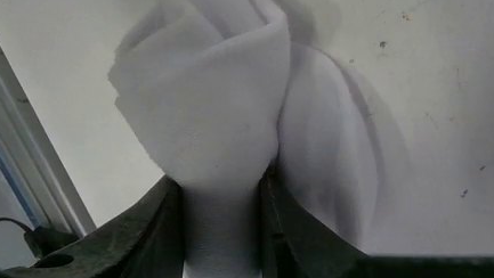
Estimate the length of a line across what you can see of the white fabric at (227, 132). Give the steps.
Real size ≈ 5.6 cm
Edges: (156, 162), (346, 84)
Size in the image = √((346 - 156)² + (162 - 84)²) = 205 px
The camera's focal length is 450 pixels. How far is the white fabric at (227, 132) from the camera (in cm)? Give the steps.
Depth = focal length × real size / size in the image = 450 × 5.6 / 205 = 12.3 cm
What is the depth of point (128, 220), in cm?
9.8
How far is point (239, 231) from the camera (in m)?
0.13
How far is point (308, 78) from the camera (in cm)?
12.4
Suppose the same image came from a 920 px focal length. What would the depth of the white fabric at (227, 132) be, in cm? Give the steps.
Depth = focal length × real size / size in the image = 920 × 5.6 / 205 = 25.1 cm
